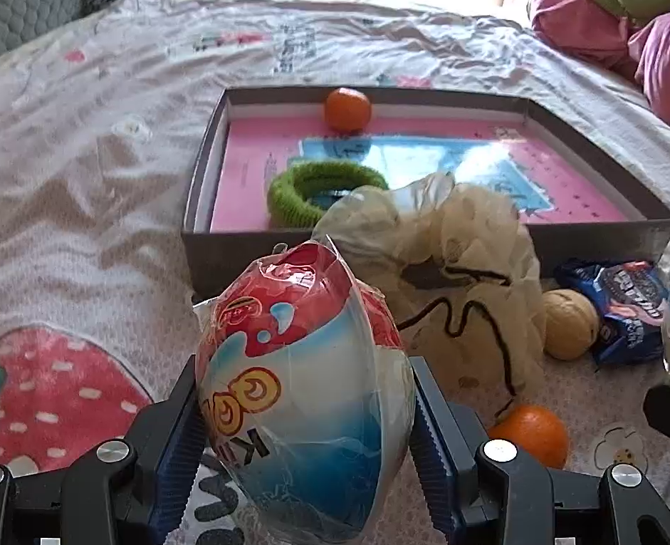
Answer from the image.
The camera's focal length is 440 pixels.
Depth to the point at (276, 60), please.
Around 0.501 meters.
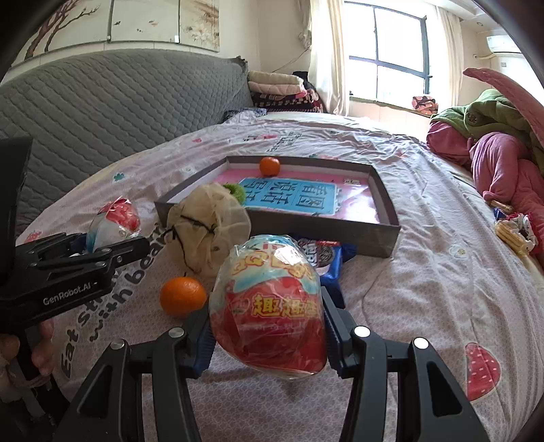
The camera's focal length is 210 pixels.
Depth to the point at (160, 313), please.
Around 0.152 meters.
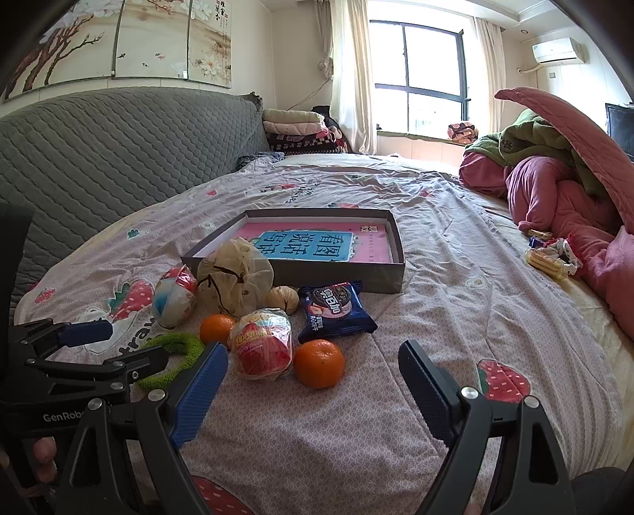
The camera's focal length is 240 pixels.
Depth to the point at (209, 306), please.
Around 0.248 meters.
